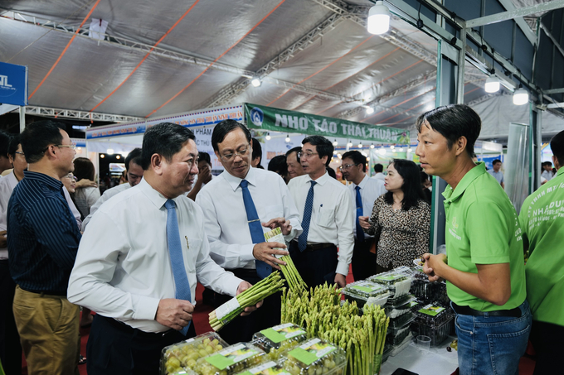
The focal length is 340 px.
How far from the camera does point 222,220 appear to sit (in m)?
2.15

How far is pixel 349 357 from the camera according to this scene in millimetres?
1248

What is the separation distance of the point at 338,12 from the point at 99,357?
9.23 meters

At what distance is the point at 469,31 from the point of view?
13.0 ft

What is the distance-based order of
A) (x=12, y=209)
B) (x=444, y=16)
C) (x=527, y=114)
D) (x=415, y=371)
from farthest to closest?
(x=527, y=114) > (x=444, y=16) > (x=12, y=209) > (x=415, y=371)

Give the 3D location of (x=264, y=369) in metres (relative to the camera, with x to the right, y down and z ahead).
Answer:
(-0.05, 0.55, 1.02)

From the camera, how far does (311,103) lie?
549 inches

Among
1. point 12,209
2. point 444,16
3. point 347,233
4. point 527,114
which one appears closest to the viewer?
point 12,209

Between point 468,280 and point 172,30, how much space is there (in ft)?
28.7

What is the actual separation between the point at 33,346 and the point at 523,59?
313 inches

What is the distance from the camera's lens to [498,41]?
16.7ft

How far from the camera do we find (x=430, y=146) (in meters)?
1.35

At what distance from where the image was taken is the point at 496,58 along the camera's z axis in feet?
15.8

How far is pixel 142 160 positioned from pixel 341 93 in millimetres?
12875

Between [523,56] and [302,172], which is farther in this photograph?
[523,56]

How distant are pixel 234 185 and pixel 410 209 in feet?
5.08

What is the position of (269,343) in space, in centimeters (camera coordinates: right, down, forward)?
(-4, 53, 116)

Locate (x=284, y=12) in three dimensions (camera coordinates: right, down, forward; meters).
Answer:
(0.07, -4.39, 8.51)

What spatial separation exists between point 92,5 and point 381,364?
825 centimetres

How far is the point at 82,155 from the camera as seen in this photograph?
30.6 feet

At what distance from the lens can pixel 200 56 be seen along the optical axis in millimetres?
9531

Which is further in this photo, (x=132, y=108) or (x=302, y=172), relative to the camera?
(x=132, y=108)

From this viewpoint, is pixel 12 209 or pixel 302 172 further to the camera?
pixel 302 172
